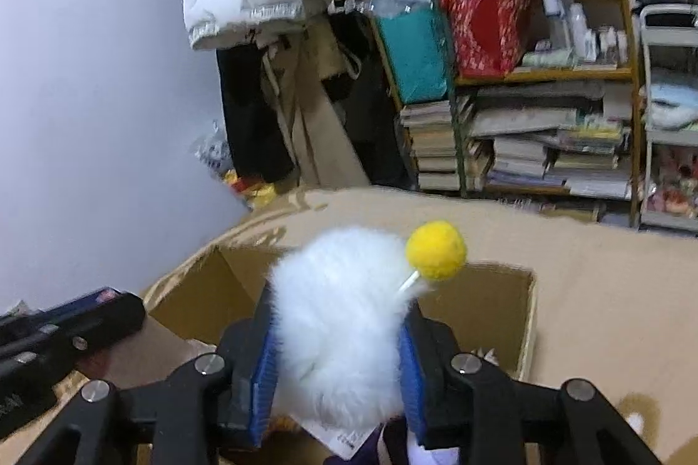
### What's the grasp width for the yellow pom-pom?
Approximately 1.5 centimeters.

### Checking: how far is the purple-and-white plush at [401, 458] from the white fluffy plush at [338, 327]?
Approximately 9.5 centimeters.

### In terms of distance to the camera, which is greater: the white fluffy plush at [338, 327] or the purple-and-white plush at [401, 458]?
The purple-and-white plush.

### I want to know how far the yellow pom-pom is from the camera.
Approximately 9.7 centimeters.

